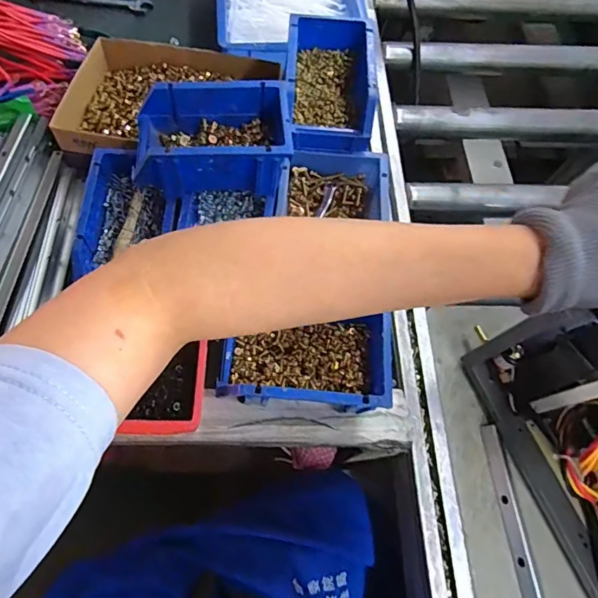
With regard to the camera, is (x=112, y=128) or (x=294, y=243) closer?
(x=294, y=243)

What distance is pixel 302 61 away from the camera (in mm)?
549

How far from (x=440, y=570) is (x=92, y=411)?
1.323 ft

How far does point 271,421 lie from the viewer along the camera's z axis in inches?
18.25

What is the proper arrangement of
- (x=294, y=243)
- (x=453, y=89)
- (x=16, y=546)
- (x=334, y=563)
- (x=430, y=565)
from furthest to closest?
(x=453, y=89) > (x=334, y=563) > (x=430, y=565) > (x=294, y=243) > (x=16, y=546)

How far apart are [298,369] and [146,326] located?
0.264 m

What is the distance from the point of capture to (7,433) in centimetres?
16.2

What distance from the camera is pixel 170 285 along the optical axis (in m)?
0.228

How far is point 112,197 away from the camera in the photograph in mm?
512

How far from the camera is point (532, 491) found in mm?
491

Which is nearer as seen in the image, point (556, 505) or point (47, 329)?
point (47, 329)

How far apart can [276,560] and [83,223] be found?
0.434 m

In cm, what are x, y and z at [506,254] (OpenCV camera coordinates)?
(9.8, -2.2, 22.6)

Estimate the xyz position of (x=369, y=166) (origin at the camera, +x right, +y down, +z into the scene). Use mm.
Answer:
(81, -157, 534)

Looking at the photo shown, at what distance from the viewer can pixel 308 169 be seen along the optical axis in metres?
0.536

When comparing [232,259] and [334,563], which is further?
[334,563]

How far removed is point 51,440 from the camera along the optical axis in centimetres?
16.9

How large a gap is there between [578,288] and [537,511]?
354 mm

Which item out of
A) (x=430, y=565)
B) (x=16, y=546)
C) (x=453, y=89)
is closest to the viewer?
(x=16, y=546)

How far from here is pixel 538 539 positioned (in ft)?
1.555

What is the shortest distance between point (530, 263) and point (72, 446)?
0.216 meters

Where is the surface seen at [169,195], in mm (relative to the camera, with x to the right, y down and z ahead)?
(-135, -108, 460)

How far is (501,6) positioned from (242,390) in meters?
0.897
